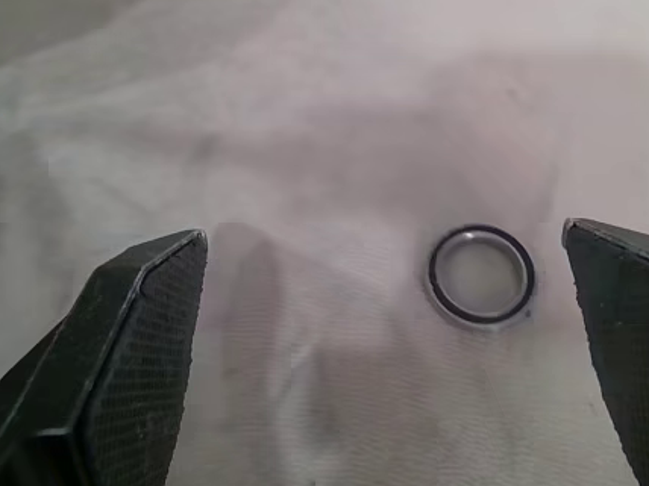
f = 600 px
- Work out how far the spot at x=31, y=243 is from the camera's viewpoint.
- About 129 mm.
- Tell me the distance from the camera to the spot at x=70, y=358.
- About 66 mm.
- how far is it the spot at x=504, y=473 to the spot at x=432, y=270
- About 39 mm.
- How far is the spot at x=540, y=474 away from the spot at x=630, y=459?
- About 28 mm.
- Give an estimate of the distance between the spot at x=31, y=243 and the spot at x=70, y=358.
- About 74 mm.
